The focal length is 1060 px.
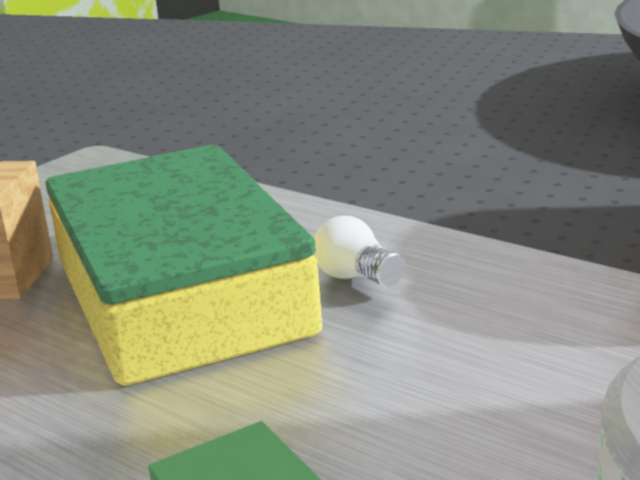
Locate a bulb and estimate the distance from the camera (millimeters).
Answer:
[355, 252], 352 millimeters

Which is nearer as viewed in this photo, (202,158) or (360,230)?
(360,230)

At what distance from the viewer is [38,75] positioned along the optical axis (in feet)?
2.151

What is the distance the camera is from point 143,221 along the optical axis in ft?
1.117

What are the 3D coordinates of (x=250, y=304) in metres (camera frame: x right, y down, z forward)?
(-0.021, 0.019, 0.318)

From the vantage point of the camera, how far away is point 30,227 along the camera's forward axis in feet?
1.249

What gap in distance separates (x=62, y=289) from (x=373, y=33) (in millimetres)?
373

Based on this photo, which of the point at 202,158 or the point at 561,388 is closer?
the point at 561,388

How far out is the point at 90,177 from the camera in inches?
14.99

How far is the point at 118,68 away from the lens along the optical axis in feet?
2.157

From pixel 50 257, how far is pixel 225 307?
0.365ft

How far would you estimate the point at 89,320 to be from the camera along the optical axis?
1.128 feet

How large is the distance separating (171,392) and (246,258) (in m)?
0.045

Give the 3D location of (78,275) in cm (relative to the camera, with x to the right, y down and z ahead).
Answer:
(-7.8, 1.2, 34.5)

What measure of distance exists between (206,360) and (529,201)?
16.6 cm

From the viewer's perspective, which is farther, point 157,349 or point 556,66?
point 556,66

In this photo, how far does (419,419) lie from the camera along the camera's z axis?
0.288 metres

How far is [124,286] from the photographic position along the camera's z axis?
0.986 ft
